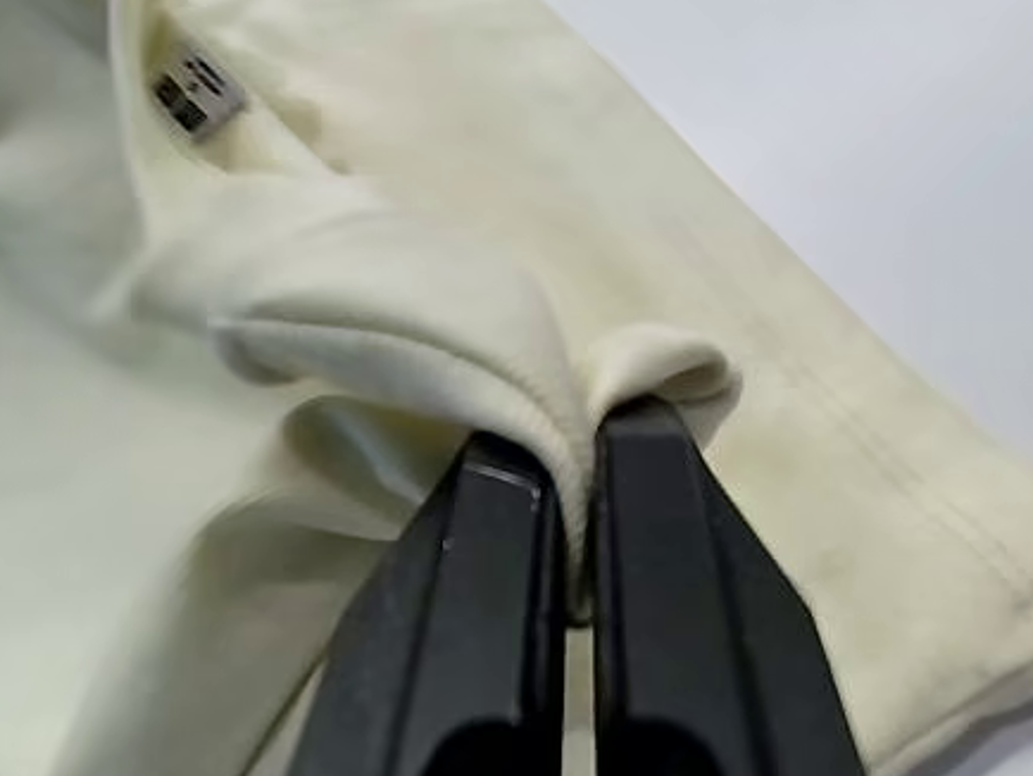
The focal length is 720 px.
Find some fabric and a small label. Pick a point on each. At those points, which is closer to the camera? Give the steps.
Fabric: at (398, 313), depth: about 7.7 cm
Small label: at (189, 94), depth: about 18.4 cm
Depths: 7.7 < 18.4
Closer: fabric
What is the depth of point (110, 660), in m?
0.128
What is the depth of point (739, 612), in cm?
6.1
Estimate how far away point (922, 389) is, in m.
0.135
